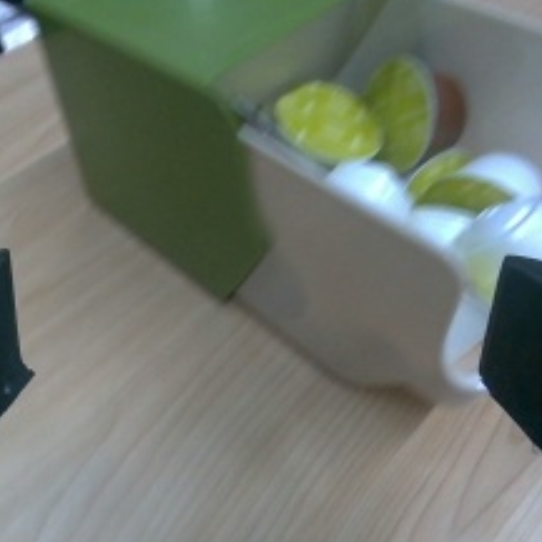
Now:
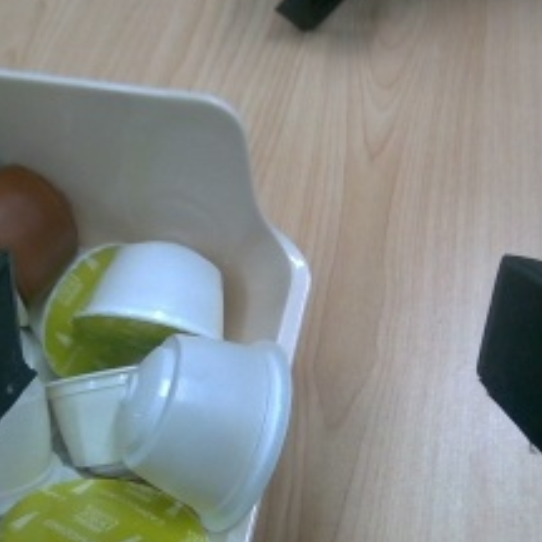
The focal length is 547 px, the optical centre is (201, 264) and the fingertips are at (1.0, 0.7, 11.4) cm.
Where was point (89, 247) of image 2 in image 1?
[462, 145]
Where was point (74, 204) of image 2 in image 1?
[469, 113]
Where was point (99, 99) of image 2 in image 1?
out of view
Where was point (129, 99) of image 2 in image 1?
out of view
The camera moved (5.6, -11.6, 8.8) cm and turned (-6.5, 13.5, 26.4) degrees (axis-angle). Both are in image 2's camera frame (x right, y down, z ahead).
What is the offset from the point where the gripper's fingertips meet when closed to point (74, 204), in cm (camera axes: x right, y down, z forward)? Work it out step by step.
In image 1: (469, 113)
Lens distortion: small
Corrected for the turn = (469, 113) rotated by (6.5, -13.5, -26.4) degrees = (232, -16)
Disparity in y = -16 - 204 = -220 px
Pixels from centre = -16 - 264 = -280 px
Depth = (focal length * move down - pixels from centre * move ahead) / disparity = (547 * (-11.6) - (-280) * 8.8) / (-220) = (-6345.2 - (-2464)) / (-220) = -3881.2 / (-220) = 17.6 cm
Right of the camera = (x - centre x) * depth / focal length = (74 - 201) * 17.6 / 547 = -4.1 cm
Down from the camera = (y - centre y) * depth / focal length = (204 - 264) * 17.6 / 547 = -1.9 cm
From the fingertips = (right, down, depth) - fingertips = (-4.1, -1.9, 17.6) - (1.0, 0.7, 11.4) = (-5.1, -2.6, 6.2) cm
Would the fingertips close on that exact spot? no
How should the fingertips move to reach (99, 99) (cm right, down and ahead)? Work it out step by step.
In image 1: out of view, so can't triangulate
Depth by eye ~ 14.5 cm
Right of the camera = (x - centre x) * depth / focal length = (99 - 201) * 14.5 / 547 = -2.7 cm
Down from the camera = (y - centre y) * depth / focal length = (99 - 264) * 14.5 / 547 = -4.4 cm
From the fingertips = (right, down, depth) - fingertips = (-2.7, -4.4, 14.5) - (1.0, 0.7, 11.4) = (-3.7, -5.1, 3.1) cm
Would the fingertips close on that exact spot? no
